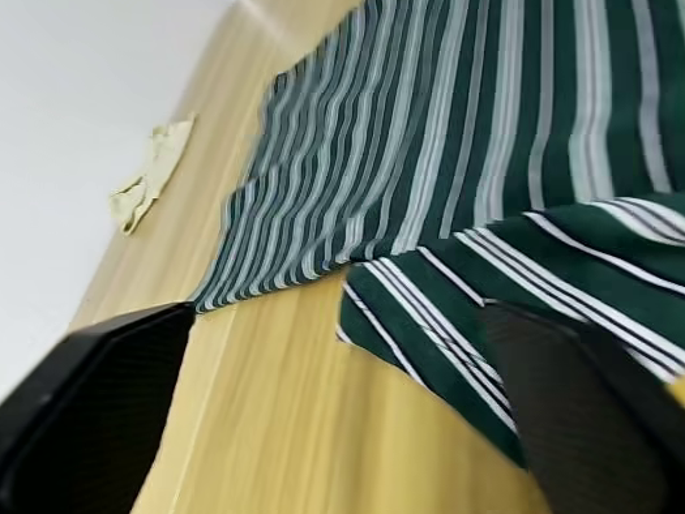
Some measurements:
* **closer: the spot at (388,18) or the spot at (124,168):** the spot at (388,18)
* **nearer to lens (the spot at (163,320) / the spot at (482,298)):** the spot at (163,320)
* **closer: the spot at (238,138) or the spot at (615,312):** the spot at (615,312)
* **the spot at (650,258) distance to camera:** 5 inches
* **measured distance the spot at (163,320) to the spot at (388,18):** 13 inches
